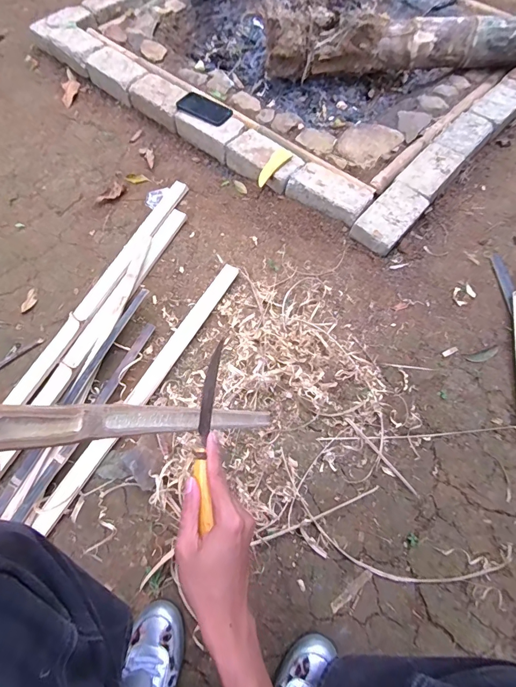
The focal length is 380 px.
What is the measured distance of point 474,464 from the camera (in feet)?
2.360

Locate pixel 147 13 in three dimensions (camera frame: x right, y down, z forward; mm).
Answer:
(-403, -1208, 1386)

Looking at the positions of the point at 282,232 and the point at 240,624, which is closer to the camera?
the point at 240,624

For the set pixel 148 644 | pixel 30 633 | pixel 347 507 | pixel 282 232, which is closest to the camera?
pixel 30 633

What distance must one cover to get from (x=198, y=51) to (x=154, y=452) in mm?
1520

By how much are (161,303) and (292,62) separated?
0.983m

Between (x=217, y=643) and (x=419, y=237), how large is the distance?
942 millimetres

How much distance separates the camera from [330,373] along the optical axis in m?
0.776

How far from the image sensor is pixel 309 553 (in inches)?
25.89

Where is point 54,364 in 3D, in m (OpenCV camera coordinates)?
(-0.439, 0.046, 0.817)

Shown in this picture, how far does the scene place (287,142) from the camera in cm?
109.9

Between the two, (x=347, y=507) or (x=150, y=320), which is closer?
(x=347, y=507)

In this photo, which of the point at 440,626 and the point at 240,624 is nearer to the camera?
the point at 240,624

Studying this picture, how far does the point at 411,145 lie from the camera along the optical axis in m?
1.089

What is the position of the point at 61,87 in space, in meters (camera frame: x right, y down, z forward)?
(-0.664, -0.867, 1.280)

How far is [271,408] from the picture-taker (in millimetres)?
757

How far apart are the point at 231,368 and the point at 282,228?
421 millimetres

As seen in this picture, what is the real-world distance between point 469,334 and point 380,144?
60.6cm

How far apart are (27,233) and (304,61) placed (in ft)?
3.424

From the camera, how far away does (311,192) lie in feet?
3.134

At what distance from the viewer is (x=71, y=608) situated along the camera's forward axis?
1.205ft

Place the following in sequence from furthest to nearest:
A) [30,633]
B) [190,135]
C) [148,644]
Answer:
[190,135] → [148,644] → [30,633]

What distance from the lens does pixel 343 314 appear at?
85.8 cm
